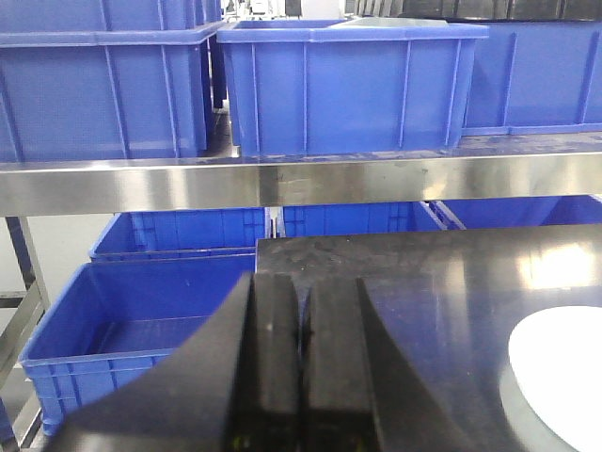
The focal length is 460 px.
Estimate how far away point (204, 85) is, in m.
0.65
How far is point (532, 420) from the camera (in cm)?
34.8
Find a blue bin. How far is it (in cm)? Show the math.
Location: (314, 88)
Endpoints: (228, 88), (467, 88)
Apparent size = 467 - 228 = 239 px
Actual size ≈ 31.9 cm
Depth = focal length · actual size / apparent size = 460 · 31.9 / 239 = 61.4 cm
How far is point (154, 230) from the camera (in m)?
1.61
